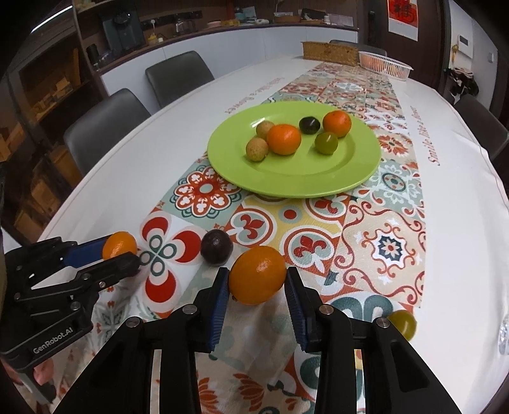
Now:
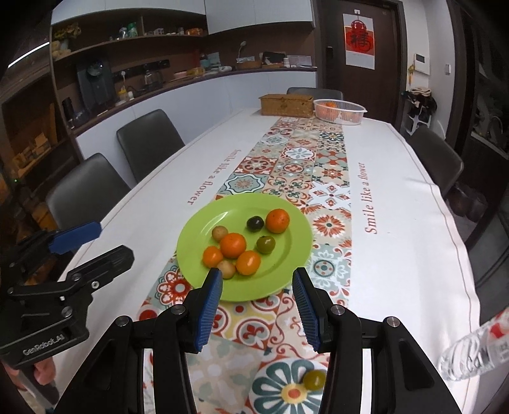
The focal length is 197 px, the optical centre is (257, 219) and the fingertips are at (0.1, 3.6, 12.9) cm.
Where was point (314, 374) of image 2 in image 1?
[399, 318]
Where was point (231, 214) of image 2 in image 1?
[279, 116]
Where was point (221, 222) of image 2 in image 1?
[268, 120]
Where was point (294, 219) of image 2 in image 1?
[355, 127]
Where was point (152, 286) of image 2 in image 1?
[168, 190]
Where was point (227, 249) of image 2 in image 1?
[276, 141]
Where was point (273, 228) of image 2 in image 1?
[333, 128]
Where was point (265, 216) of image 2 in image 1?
[322, 118]
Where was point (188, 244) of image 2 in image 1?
[223, 143]
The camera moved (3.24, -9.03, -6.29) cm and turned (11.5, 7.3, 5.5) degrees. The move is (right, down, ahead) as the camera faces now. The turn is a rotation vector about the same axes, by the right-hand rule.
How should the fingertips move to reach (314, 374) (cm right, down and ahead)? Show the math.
In image 1: (399, 318)
Lens distortion: too large to triangulate
Depth by eye ≈ 15.5 cm
Right of the camera ≈ 6.1 cm
Down from the camera ≈ 16.6 cm
From the fingertips = (right, down, depth) - fingertips = (6.1, 16.6, 15.5) - (0.1, 3.6, 12.9) = (6.0, 13.0, 2.6) cm
Between the fingers? no
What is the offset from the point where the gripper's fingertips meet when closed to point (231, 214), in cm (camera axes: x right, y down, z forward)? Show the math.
In image 1: (279, 116)
Lens distortion: too large to triangulate
Depth by eye ≈ 36.8 cm
Right of the camera ≈ -5.0 cm
Down from the camera ≈ -1.0 cm
From the fingertips = (right, down, depth) - fingertips = (-5.0, -1.0, 36.8) - (0.1, 3.6, 12.9) = (-5.1, -4.6, 23.9) cm
Between the fingers? no
